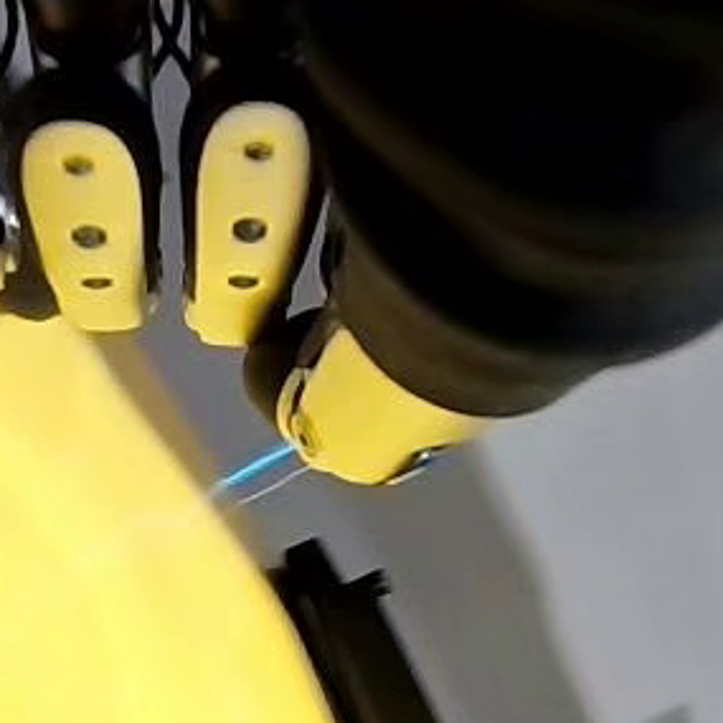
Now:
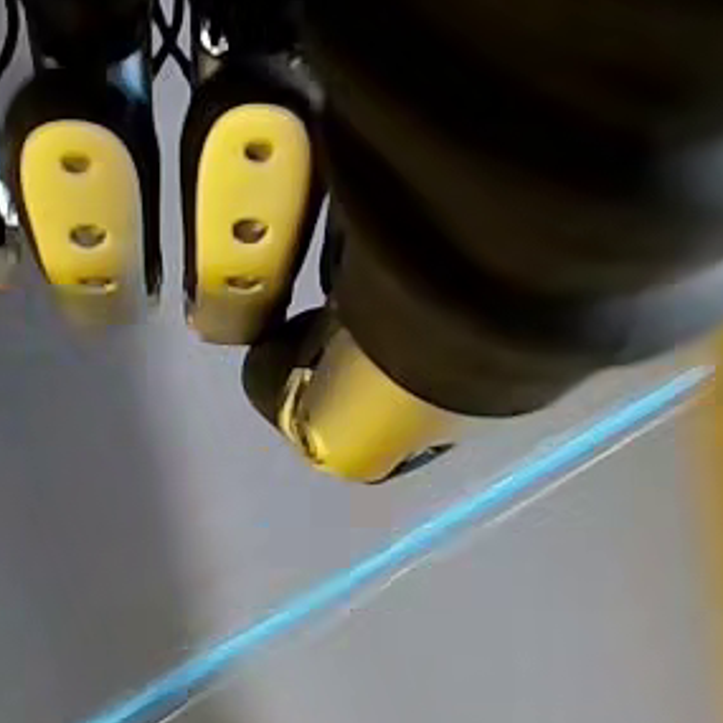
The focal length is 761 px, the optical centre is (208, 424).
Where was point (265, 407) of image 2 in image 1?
on the gripper
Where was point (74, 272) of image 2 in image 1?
on the gripper
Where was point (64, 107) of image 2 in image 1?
on the gripper
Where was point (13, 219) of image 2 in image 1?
on the gripper
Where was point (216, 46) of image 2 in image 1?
on the gripper
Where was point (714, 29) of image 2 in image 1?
on the gripper
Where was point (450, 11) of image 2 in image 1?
on the gripper
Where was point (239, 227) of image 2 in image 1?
on the gripper
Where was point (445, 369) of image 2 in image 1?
on the gripper
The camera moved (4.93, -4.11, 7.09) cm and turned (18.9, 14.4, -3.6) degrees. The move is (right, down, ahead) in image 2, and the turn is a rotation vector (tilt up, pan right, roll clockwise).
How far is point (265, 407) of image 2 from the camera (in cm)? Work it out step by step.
Same point in image 1: it moves with the camera, so can't triangulate
Estimated depth ≈ 13.0 cm
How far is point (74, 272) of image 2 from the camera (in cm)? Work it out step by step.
Same point in image 1: it moves with the camera, so can't triangulate
Estimated depth ≈ 12.2 cm
